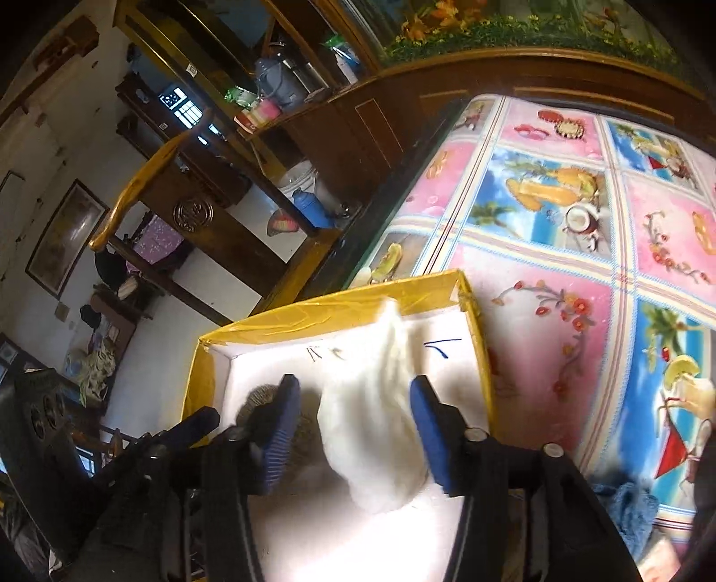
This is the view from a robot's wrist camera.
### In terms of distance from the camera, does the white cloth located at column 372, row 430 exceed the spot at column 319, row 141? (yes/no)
no

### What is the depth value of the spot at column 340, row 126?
approx. 110.1 cm

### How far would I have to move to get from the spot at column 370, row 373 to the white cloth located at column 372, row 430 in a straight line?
approx. 3.2 cm

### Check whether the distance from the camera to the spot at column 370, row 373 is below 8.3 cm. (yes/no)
no

